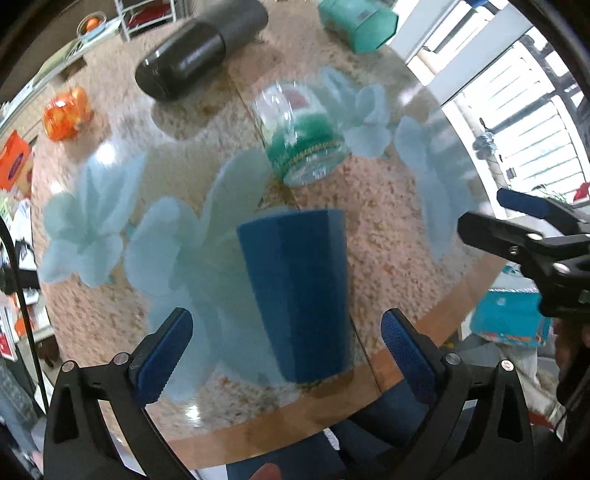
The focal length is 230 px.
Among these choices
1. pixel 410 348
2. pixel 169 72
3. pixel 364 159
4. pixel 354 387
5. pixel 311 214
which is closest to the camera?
pixel 410 348

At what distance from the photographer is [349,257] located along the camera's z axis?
0.21 m

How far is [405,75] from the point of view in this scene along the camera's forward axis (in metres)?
0.27

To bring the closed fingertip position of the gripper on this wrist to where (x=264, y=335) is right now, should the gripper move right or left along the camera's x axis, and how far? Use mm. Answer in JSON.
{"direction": "left", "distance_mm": 22}

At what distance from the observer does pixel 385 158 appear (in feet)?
0.75

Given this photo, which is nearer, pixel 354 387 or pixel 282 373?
pixel 282 373

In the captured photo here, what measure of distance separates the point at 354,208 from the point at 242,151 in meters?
0.12

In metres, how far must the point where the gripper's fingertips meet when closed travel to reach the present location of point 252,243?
0.04

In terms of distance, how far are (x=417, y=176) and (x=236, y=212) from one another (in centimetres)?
21.3

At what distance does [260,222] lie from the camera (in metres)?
0.13

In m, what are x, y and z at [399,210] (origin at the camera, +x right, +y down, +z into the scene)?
(0.118, -0.038, 0.224)

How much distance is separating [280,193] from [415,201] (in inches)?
6.15

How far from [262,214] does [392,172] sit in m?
0.15

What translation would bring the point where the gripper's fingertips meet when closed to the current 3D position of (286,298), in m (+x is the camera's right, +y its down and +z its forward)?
(-0.002, -0.004, -0.001)

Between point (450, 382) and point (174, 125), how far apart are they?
28.4 cm

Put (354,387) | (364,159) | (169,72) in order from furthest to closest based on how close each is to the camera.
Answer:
(364,159) > (354,387) > (169,72)

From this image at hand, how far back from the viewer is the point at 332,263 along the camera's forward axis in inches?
5.28

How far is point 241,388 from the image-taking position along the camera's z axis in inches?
6.94

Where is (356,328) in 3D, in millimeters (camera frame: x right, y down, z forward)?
(64, 79, 201)

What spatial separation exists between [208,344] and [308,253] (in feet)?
0.42

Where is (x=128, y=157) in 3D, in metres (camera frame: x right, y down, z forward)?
(-0.170, -0.092, 0.181)

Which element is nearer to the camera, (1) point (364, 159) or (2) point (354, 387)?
(2) point (354, 387)

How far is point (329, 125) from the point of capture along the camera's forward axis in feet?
0.50

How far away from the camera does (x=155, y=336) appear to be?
79mm

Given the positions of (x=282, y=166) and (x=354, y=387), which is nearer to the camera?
(x=282, y=166)

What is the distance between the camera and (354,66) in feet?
0.81

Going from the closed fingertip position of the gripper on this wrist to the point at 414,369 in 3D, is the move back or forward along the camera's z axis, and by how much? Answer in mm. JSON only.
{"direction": "back", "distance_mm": 59}
